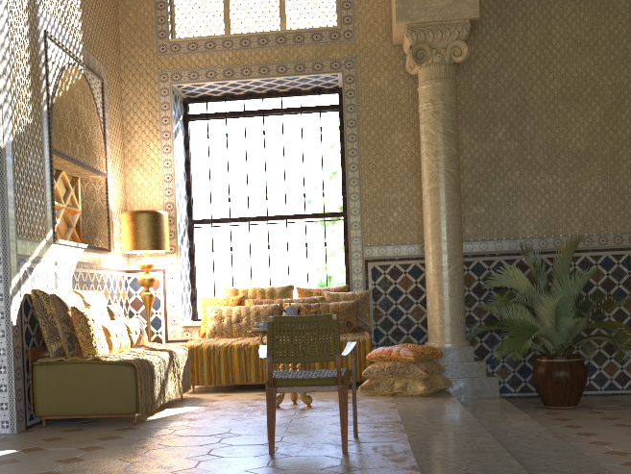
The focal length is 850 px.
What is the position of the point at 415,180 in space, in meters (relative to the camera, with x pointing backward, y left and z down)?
(-13.92, -1.59, -0.90)

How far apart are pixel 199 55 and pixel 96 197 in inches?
122

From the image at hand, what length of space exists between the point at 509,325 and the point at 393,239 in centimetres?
288

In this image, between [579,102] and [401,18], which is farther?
[579,102]

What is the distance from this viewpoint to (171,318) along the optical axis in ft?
45.7

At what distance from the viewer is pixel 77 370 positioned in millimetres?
9300

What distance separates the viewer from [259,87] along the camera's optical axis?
14.8 meters

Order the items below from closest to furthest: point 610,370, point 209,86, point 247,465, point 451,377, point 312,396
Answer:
point 247,465
point 312,396
point 451,377
point 610,370
point 209,86

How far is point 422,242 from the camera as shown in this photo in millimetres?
13833

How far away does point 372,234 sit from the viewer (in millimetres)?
13892

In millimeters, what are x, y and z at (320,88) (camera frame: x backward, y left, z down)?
(-15059, -71, -2547)

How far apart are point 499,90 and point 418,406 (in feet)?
19.5

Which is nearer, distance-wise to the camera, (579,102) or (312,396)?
(312,396)

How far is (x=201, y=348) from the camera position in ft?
41.3

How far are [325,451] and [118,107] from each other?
8459 millimetres

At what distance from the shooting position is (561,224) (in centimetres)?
1375

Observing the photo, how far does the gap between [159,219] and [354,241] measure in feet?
10.4

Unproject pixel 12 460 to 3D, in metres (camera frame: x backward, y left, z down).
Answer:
(-7.39, 2.73, 2.00)

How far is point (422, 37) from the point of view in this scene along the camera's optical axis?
13027 mm

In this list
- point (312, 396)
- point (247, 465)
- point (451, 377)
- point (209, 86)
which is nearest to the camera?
point (247, 465)

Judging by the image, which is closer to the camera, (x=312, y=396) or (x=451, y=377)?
(x=312, y=396)

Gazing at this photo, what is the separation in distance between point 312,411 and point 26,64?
532 centimetres

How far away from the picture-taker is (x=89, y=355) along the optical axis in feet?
30.9
